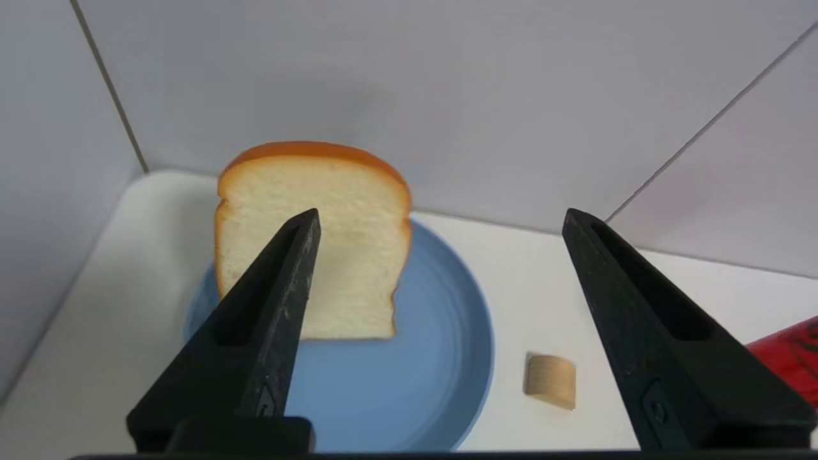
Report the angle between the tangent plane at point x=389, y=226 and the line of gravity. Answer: About 20°.
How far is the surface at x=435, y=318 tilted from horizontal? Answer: About 8°.
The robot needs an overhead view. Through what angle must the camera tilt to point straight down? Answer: About 38°.
